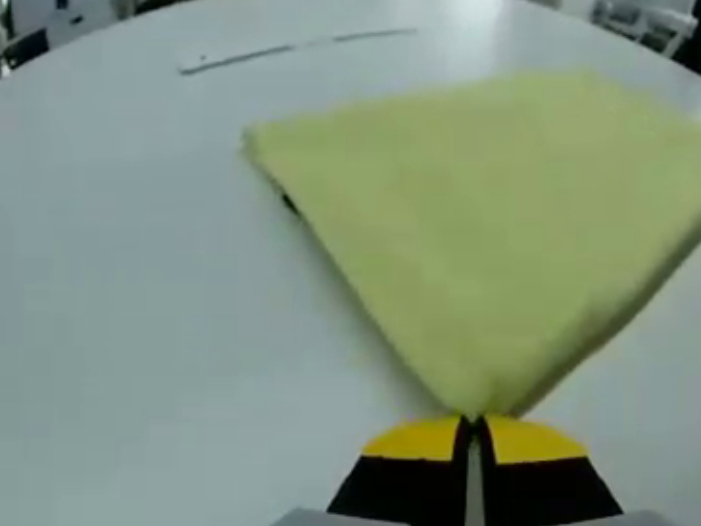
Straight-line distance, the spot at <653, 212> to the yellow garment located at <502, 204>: 10.1cm.
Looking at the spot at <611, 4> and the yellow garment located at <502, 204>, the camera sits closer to the yellow garment located at <502, 204>.
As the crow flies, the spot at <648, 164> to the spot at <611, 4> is 335.8cm.
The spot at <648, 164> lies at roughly 22.7cm from the camera.
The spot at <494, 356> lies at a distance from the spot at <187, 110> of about 30.5cm.
